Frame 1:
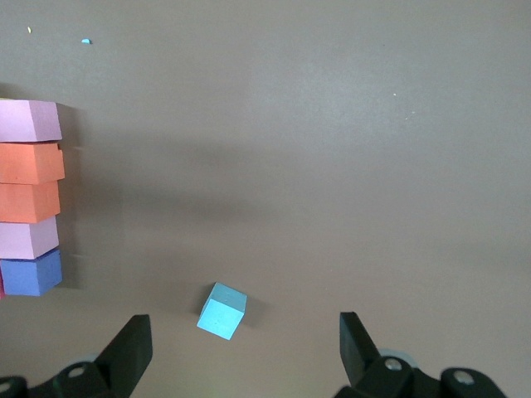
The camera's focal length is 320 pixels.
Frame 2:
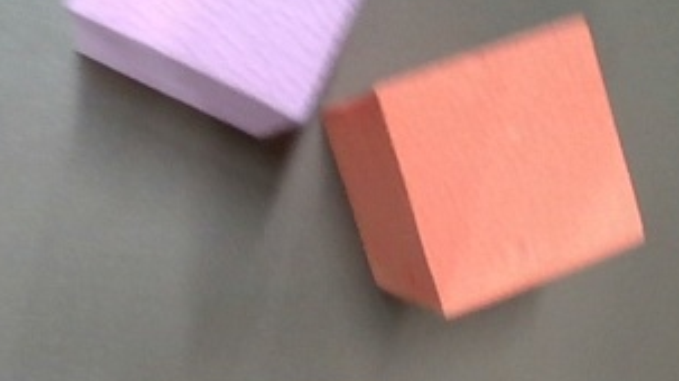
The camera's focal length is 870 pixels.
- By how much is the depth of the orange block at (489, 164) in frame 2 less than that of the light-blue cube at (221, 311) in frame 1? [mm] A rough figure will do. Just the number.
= 304
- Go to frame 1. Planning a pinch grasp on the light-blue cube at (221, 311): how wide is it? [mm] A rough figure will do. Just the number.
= 66
